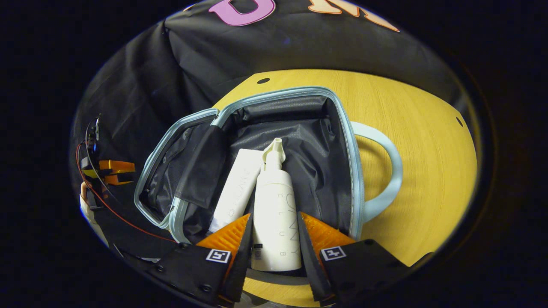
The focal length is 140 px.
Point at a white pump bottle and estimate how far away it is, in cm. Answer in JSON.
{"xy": [276, 248], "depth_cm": 9.2}
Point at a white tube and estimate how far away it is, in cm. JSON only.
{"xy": [238, 185], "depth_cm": 19.6}
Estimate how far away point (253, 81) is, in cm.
52.6
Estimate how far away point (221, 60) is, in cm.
49.4
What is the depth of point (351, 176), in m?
0.123
